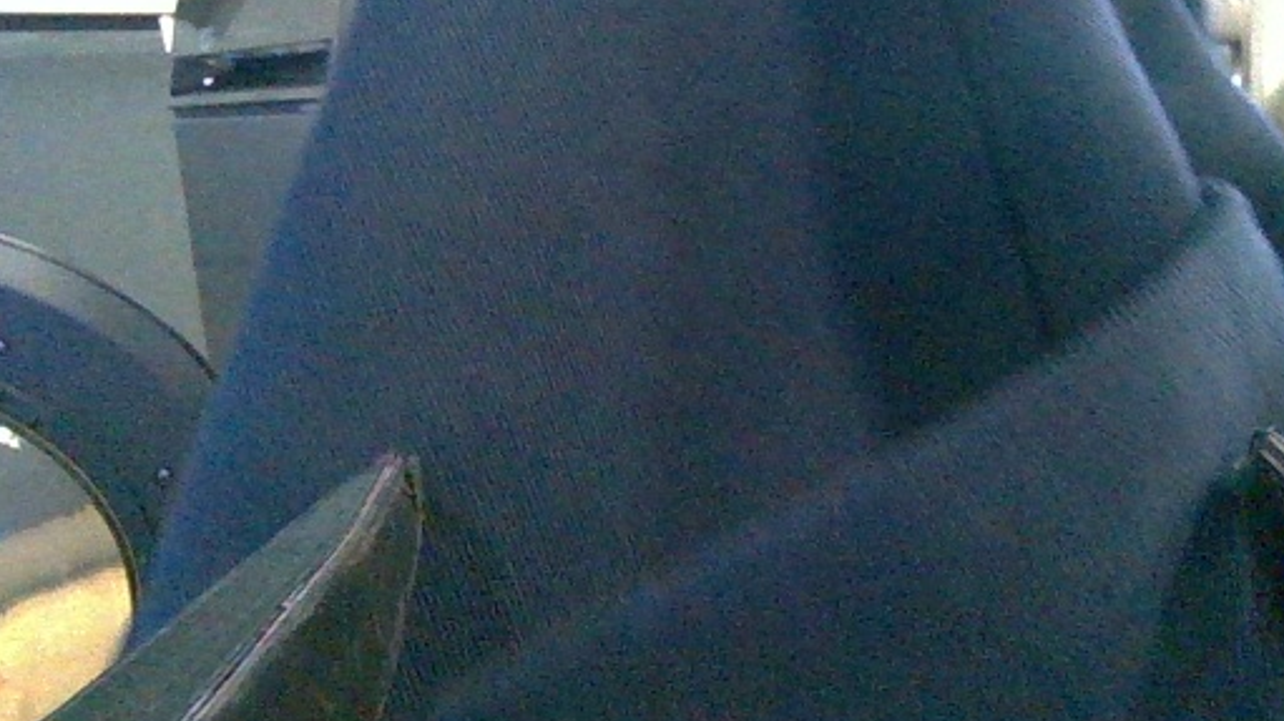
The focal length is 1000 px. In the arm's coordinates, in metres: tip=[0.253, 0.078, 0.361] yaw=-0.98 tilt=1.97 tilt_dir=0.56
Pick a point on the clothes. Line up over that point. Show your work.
Clothes: pixel (770, 179)
Where the gripper would land: (798, 494)
Error right in the image ≈ -0.001 m
Error up in the image ≈ 0.019 m
Image right, in the arm's axes = (cos(yaw), sin(yaw)) = (cos(-0.98), sin(-0.98)) = (0.557, -0.830)
Image up, in the arm's axes = (-sin(yaw), cos(yaw)) = (0.830, 0.557)
Move = error right * image right + error up * image up = -0.001 * (0.557, -0.830) + 0.019 * (0.830, 0.557) = (0.015, 0.011) m
Target = tip + move = (0.253, 0.078) + (0.015, 0.011) = (0.268, 0.089) m
Distance to move = sqrt(0.015^2 + 0.011^2) = 0.019 m
Lined up before moving (within 0.02 m)? 0.019 < 0.02, so yes
